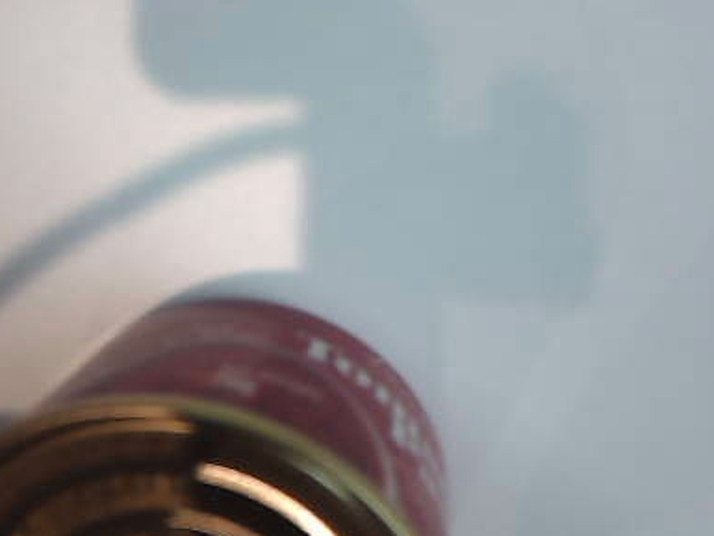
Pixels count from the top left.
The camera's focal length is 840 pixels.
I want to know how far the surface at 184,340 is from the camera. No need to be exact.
93 mm
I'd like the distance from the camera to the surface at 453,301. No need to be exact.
106 mm
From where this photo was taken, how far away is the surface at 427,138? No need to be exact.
101 mm
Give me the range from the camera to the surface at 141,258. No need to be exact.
107 mm
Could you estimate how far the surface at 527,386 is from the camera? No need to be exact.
108 mm
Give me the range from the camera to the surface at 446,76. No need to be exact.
99 mm
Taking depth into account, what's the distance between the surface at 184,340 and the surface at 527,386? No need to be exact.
44 mm
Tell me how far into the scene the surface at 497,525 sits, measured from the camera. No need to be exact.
113 mm
